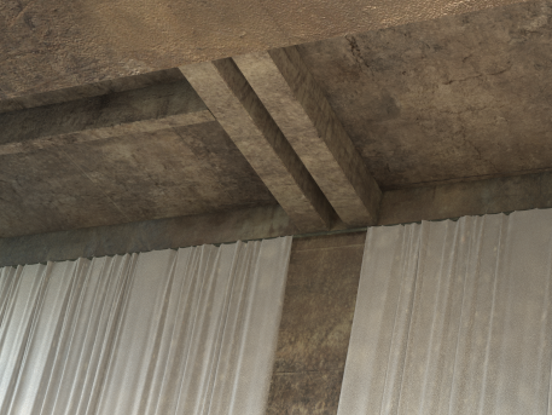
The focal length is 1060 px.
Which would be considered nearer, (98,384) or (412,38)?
(412,38)

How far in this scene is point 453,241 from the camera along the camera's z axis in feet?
43.3

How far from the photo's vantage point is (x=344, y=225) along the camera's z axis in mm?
14335

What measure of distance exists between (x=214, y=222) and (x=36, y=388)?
3412 millimetres

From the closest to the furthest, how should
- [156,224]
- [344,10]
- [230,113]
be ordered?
1. [344,10]
2. [230,113]
3. [156,224]

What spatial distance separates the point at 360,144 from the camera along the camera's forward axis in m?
13.7

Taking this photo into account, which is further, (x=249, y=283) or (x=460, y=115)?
(x=249, y=283)

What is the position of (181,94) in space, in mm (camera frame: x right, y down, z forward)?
(-1100, -1294, 13141)

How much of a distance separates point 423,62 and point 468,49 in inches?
21.8

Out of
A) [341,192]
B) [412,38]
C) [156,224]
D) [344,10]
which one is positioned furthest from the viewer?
[156,224]

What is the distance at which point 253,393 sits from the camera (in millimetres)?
13186

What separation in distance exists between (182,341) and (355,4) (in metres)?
10.7

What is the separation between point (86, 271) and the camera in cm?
1581

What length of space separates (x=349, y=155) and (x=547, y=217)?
8.44ft

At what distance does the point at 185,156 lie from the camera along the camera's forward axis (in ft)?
47.8

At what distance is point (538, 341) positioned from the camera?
11.9 metres

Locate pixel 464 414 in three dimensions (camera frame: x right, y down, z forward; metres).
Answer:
(2.13, 2.31, 11.74)

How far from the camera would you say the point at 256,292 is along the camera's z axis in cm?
1410

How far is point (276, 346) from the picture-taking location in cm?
1353

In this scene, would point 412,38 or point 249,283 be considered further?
point 249,283

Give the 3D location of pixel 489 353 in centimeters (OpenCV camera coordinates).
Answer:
(246, 166, 1201)

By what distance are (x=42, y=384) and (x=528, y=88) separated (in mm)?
7659

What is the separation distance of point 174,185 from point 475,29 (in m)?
5.22
